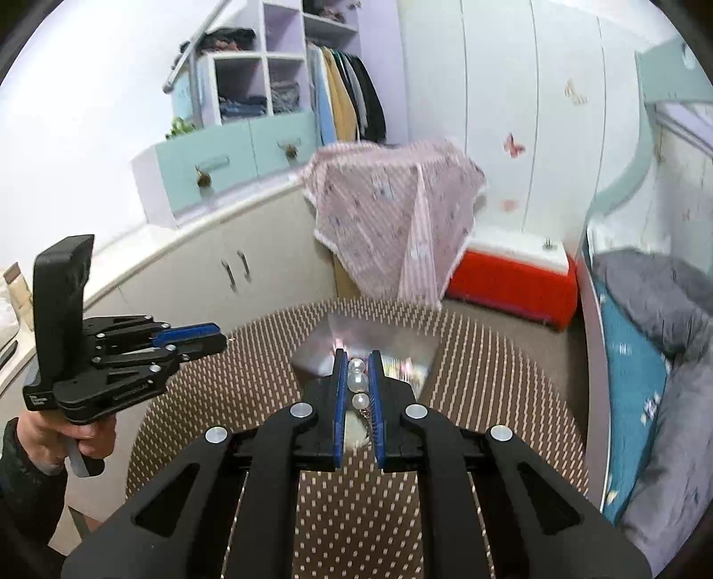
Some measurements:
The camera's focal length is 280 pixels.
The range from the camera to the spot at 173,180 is 659 millimetres.
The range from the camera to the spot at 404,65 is 1143 millimetres.
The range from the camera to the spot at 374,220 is 1007 millimetres.
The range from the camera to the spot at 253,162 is 889 millimetres.
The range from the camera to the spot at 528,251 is 1160 millimetres.
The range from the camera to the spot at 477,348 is 348 millimetres.
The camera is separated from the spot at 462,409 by 278 millimetres.
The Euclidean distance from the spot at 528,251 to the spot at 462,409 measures 1193 millimetres.
